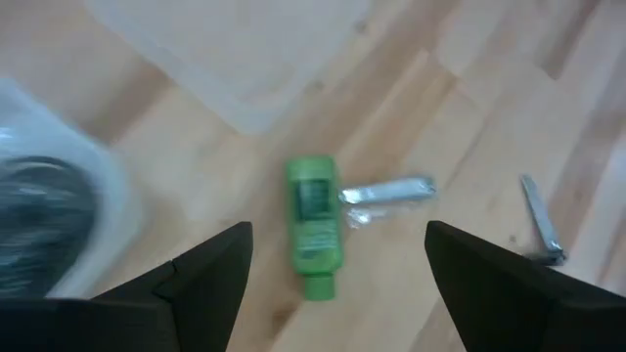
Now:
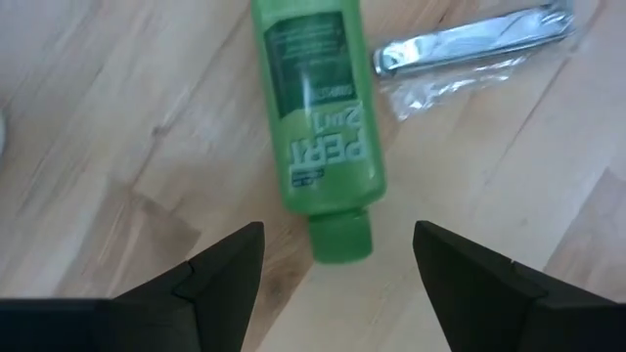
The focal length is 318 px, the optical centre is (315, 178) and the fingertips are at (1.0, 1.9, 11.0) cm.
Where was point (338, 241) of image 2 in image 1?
[319, 288]
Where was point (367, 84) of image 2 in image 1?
[337, 210]
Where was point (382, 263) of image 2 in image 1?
[342, 306]
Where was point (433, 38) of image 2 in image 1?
[369, 188]
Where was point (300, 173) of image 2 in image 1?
[305, 252]
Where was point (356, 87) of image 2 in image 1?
[333, 213]
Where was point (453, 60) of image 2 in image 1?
[379, 200]
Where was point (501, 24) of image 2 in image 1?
[402, 186]
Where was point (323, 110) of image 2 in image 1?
[317, 223]
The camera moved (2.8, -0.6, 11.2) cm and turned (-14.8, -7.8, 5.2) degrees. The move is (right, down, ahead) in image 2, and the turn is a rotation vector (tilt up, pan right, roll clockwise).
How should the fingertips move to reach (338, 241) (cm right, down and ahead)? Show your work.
Match in image 1: (319, 288)
Lens distortion: small
Without the rotation = (319, 288) rotated by (14.8, 7.8, -5.2) degrees = (367, 200)
Shift in y = 200 - 241 = -41 px
Pixels from centre = 200 - 178 = 22 px
Depth = (focal length × move down - pixels from centre × move ahead) / shift = (318 × (-0.6) - 22 × 11.2) / (-41) = (-190.8 - 246.4) / (-41) = -437.2 / (-41) = 10.7 cm
Right of the camera = (x - centre x) × depth / focal length = (338 - 315) × 10.7 / 318 = 0.8 cm
Down from the camera = (y - centre y) × depth / focal length = (241 - 178) × 10.7 / 318 = 2.1 cm
Offset = (right, down, depth) - fingertips = (0.8, 2.1, 10.7) - (1.0, 1.9, 11.0) = (-0.2, 0.2, -0.3) cm
Between the fingers? yes
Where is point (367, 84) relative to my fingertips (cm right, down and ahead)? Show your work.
Match in image 1: (337, 210)
Lens distortion: small
Without the rotation = (337, 210) rotated by (14.8, 7.8, -5.2) degrees = (381, 123)
Shift in y = 123 - 84 = 39 px
Pixels from centre = 123 - 178 = -55 px
Depth = (focal length × move down - pixels from centre × move ahead) / shift = (318 × (-0.6) - (-55) × 11.2) / 39 = (-190.8 - (-616)) / 39 = 425.2 / 39 = 10.9 cm
Right of the camera = (x - centre x) × depth / focal length = (367 - 315) × 10.9 / 318 = 1.8 cm
Down from the camera = (y - centre y) × depth / focal length = (84 - 178) × 10.9 / 318 = -3.2 cm
Offset = (right, down, depth) - fingertips = (1.8, -3.2, 10.9) - (1.0, 1.9, 11.0) = (0.8, -5.1, -0.1) cm
Between the fingers? no
